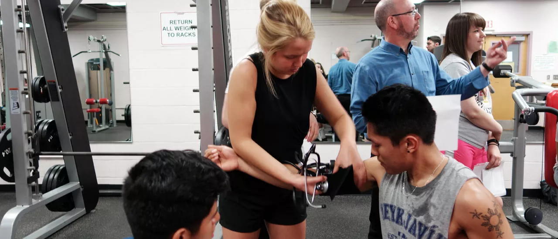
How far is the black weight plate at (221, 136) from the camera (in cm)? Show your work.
Endpoints: (223, 125), (223, 145)
Actual size ≈ 10.6 cm
Size in the image = 145 − 125 = 20 px
Focal length ≈ 390 px
Depth = focal length × actual size / size in the image = 390 × 10.6 / 20 = 206.7 cm
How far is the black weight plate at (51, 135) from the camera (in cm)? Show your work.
Endpoints: (47, 119), (51, 151)
Actual size ≈ 26.3 cm
Size in the image = √((51 − 47)² + (151 − 119)²) = 32 px
Depth = focal length × actual size / size in the image = 390 × 26.3 / 32 = 320.5 cm
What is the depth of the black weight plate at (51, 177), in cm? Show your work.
Endpoints: (61, 164), (42, 193)
Actual size ≈ 29.1 cm
Size in the image = √((61 − 42)² + (193 − 164)²) = 35 px
Depth = focal length × actual size / size in the image = 390 × 29.1 / 35 = 324.3 cm
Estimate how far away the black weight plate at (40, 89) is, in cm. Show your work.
Endpoints: (38, 76), (42, 102)
Actual size ≈ 21.5 cm
Size in the image = √((42 − 38)² + (102 − 76)²) = 26 px
Depth = focal length × actual size / size in the image = 390 × 21.5 / 26 = 322.5 cm
